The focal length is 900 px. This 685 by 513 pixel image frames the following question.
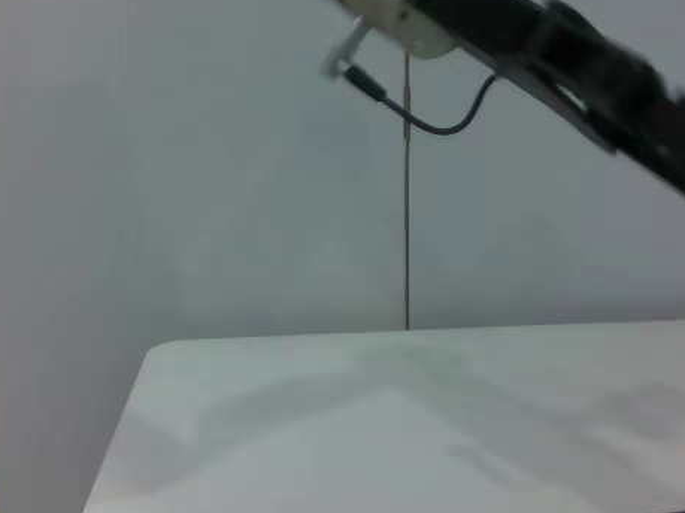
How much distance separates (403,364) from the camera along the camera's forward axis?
66.8cm

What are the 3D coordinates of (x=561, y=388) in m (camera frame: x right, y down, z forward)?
(0.149, 0.090, 0.628)

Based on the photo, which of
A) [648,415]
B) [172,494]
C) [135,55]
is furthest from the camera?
[135,55]

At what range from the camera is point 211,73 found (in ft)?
2.303

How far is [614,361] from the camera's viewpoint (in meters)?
0.678

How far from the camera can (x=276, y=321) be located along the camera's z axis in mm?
766

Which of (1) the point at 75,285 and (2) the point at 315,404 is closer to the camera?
(2) the point at 315,404

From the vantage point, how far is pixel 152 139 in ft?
2.345

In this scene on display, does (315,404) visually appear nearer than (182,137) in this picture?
Yes

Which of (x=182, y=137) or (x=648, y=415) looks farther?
(x=182, y=137)

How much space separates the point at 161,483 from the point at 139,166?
11.91 inches

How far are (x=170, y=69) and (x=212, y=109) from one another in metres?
0.044

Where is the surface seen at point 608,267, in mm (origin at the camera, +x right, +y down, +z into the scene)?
(223, 9, 774)

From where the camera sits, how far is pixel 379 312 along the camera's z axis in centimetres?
76.9

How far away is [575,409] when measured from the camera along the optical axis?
23.41 inches

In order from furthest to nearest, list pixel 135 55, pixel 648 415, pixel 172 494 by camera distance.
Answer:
pixel 135 55, pixel 648 415, pixel 172 494

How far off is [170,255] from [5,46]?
0.678 feet

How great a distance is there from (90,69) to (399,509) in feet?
1.380

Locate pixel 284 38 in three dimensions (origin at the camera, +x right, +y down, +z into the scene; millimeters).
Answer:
(-45, -170, 698)

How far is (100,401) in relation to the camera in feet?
2.549

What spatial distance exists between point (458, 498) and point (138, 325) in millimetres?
369

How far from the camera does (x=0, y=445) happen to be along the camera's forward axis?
786 millimetres

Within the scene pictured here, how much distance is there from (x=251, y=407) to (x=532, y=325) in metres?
0.273
